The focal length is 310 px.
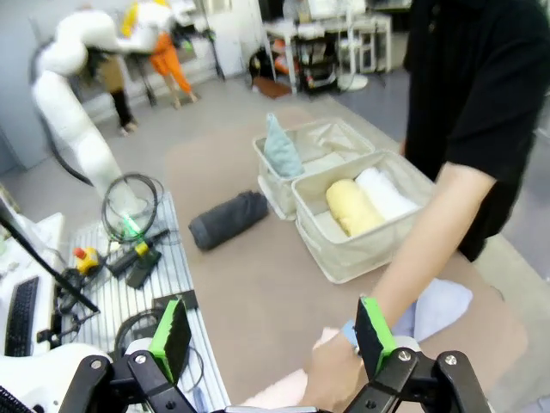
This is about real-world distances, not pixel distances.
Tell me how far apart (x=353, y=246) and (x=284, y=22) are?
361.6 cm

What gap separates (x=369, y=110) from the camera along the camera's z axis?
9.468 feet

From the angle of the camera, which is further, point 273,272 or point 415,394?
point 273,272

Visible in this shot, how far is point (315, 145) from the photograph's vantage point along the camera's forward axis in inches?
37.00

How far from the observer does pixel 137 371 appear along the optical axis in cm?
8.7

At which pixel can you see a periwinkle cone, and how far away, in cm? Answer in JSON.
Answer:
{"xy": [436, 309], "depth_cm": 49.5}

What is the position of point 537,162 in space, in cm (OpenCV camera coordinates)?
(234.8, -45.3, 205.7)

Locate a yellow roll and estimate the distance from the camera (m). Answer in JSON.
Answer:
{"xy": [352, 206], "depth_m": 0.705}

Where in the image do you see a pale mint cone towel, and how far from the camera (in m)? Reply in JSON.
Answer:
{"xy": [282, 148], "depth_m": 0.804}

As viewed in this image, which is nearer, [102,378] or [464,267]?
[102,378]

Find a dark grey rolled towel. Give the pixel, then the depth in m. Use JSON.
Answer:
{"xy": [229, 218], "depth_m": 0.759}

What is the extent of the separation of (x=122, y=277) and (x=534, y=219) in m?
2.457

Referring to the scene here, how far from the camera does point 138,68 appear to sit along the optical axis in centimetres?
367.1

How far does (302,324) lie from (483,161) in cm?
44.7

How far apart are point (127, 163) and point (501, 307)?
3.164 metres

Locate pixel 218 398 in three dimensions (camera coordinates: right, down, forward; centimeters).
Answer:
(-13.4, 43.6, 63.4)

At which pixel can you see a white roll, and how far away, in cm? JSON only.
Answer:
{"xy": [382, 192], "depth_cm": 71.4}

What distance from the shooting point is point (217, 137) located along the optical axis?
45.86 inches

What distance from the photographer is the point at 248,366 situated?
55.5cm

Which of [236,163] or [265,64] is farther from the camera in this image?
[265,64]

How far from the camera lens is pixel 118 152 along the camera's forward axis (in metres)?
3.110

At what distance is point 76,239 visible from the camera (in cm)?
110.5
